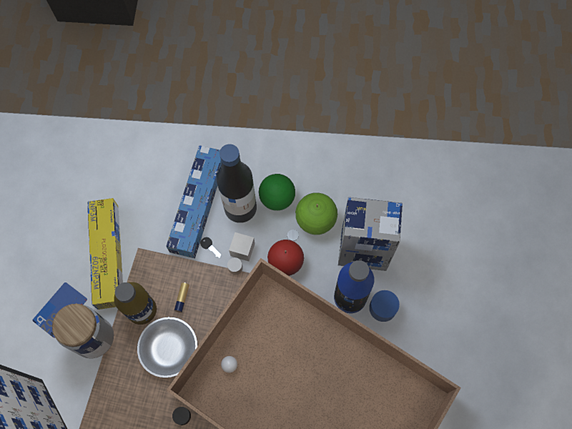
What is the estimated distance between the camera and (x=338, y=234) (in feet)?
4.033

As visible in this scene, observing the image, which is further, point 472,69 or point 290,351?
point 472,69

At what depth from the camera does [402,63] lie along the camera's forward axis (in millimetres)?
2165

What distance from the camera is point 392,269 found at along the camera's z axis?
120.5 centimetres

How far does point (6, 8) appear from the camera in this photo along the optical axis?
2257 millimetres

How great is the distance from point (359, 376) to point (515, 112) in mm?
1270

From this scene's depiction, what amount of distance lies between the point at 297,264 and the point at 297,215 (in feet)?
0.292

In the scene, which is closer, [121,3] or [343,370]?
[343,370]

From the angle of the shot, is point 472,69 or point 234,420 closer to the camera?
point 234,420

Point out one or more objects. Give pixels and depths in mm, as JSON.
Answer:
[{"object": "box", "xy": [195, 204], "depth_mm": 1213}, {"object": "battery", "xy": [181, 297], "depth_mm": 1174}, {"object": "cap", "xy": [234, 266], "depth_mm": 1186}, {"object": "ball", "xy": [229, 364], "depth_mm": 1118}]

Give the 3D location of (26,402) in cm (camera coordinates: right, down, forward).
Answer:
(-34.8, 25.3, 90.9)

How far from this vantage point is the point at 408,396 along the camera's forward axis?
1.123 m

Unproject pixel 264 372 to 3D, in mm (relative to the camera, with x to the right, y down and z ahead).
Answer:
(-37, 266, 1139)

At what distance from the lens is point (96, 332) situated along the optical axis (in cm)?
107.0

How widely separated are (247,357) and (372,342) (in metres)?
0.214

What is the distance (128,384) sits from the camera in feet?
3.733

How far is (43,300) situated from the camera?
1192 millimetres

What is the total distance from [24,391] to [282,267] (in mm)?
445
